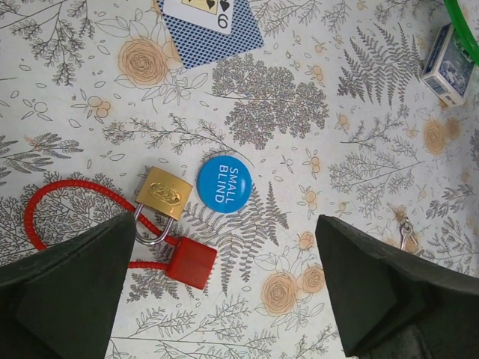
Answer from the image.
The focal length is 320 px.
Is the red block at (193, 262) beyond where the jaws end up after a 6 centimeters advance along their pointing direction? No
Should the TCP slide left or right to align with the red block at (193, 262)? Left
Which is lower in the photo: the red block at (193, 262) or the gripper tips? The red block at (193, 262)
